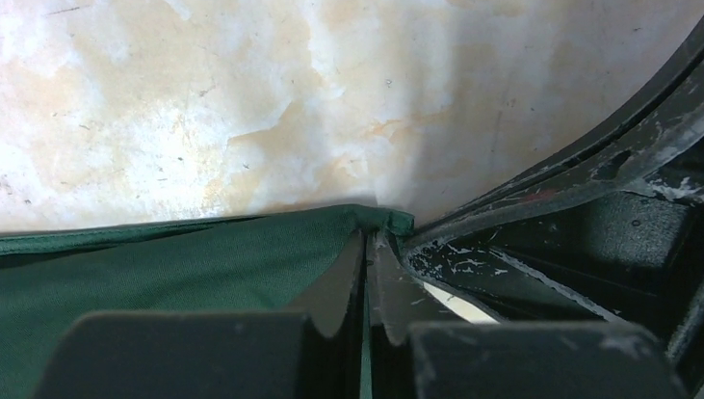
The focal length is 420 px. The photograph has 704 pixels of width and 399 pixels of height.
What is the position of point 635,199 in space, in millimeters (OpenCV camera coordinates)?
(66, 0, 94)

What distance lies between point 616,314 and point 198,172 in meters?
0.137

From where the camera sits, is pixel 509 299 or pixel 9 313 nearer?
pixel 509 299

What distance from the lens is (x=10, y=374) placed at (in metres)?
0.163

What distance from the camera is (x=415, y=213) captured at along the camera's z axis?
15.3cm

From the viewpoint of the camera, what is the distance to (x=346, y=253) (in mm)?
121

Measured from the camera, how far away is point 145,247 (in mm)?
153

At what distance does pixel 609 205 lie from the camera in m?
0.098

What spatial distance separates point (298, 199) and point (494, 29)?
8.8 centimetres

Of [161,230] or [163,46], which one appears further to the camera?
[161,230]

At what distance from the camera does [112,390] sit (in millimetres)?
31

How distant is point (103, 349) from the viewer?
3.3 centimetres

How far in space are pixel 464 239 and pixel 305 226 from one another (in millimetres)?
57

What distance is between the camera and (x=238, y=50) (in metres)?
0.135

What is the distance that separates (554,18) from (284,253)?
0.121 metres

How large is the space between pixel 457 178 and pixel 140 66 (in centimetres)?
11.4

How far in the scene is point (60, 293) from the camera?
0.502 feet

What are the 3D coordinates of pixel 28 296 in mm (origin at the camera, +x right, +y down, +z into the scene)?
(-116, 35, 153)

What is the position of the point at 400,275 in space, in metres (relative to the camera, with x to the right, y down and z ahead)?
(0.012, 0.018, 0.102)

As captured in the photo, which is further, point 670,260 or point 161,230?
point 161,230

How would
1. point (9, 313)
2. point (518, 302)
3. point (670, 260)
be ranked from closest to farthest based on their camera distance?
1. point (670, 260)
2. point (518, 302)
3. point (9, 313)

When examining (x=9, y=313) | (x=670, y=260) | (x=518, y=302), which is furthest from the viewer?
(x=9, y=313)

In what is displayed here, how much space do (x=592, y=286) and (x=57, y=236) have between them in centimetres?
18.1
